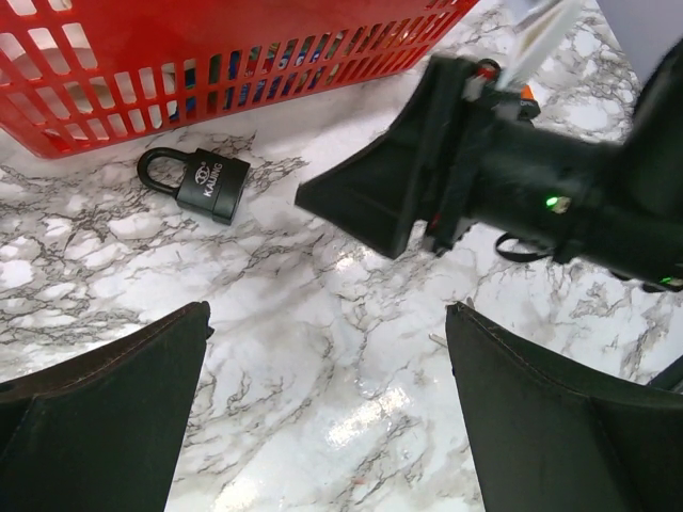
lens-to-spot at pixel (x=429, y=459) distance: 38.2 centimeters.
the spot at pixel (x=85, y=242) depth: 33.1 centimeters.
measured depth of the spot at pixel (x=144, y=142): 36.4 centimeters.
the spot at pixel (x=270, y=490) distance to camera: 33.4 centimeters.
